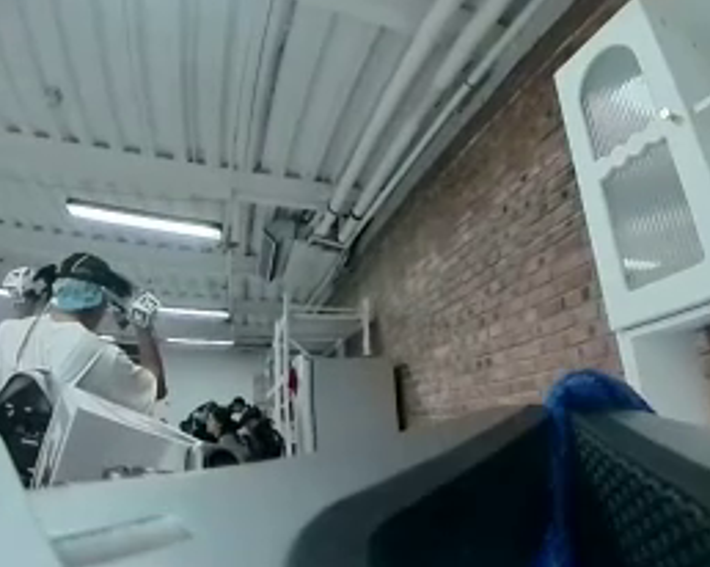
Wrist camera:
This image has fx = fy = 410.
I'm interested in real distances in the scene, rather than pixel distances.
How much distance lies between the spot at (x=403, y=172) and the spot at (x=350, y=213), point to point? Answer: Around 0.73 m, point to point.
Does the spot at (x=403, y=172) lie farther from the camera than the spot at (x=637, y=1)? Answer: yes
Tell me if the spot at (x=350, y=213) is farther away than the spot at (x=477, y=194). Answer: yes
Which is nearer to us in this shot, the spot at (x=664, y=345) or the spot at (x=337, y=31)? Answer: I'd say the spot at (x=664, y=345).
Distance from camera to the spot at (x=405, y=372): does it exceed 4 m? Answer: no
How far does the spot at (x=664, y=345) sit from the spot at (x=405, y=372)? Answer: That's roughly 2.03 m.
